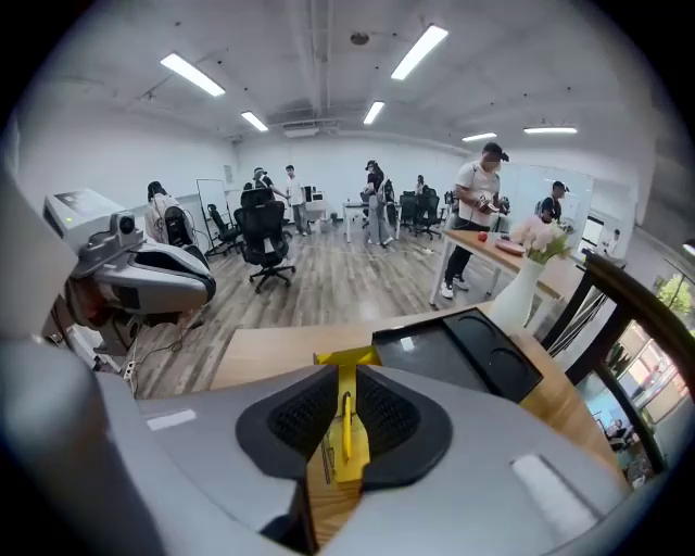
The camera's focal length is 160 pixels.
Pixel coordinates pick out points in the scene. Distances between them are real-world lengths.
From the spot at 337,190 to the spot at 235,343 it is 18 feet.
From the spot at 474,179 to the spot at 212,196 it is 16 feet.
From the spot at 420,329 to the spot at 295,298 it is 6 feet.
